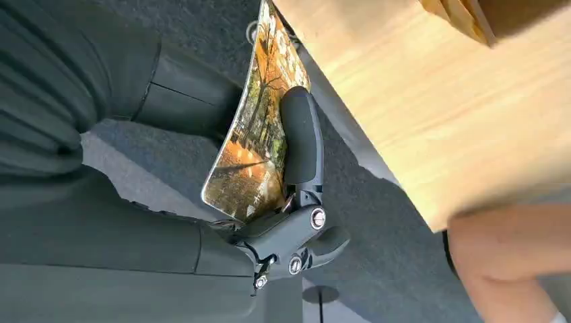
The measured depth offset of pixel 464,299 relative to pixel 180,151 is 2.9 ft.
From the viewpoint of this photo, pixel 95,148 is 4.6 ft away.
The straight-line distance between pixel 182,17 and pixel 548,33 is 3.3 ft.
